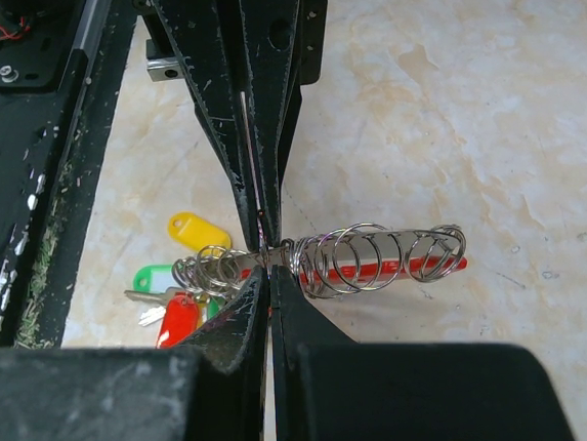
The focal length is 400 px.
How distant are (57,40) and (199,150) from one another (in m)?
0.165

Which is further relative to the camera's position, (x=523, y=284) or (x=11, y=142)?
(x=11, y=142)

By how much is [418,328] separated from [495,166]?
0.132 m

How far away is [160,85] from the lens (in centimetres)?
32.4

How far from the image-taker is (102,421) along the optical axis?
0.105 ft

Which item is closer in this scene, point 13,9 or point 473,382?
point 473,382

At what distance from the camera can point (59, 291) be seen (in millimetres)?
276

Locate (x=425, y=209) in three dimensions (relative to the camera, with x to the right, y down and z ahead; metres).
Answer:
(0.091, -0.007, 0.278)

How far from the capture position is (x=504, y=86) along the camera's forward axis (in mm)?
318

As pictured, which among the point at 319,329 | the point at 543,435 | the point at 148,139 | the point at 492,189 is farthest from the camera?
the point at 148,139

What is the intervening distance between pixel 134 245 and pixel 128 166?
6.4 cm

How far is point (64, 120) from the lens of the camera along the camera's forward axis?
1.035ft

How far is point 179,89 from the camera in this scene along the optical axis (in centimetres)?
32.2

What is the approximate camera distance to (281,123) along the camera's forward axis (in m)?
0.142

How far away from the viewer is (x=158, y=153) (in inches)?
11.77

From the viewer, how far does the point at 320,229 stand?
27.3 centimetres

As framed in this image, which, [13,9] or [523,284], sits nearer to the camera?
[523,284]

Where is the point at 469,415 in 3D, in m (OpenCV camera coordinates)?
(0.015, 0.017, 0.034)

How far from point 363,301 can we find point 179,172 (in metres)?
0.158

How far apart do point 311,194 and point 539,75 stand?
21.1cm

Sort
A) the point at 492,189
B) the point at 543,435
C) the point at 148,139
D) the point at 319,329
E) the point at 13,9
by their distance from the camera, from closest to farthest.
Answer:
the point at 543,435
the point at 319,329
the point at 492,189
the point at 148,139
the point at 13,9

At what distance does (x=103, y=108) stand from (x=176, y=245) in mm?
156

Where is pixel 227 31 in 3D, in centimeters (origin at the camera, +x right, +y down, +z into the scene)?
(-2.1, -6.0, 12.7)
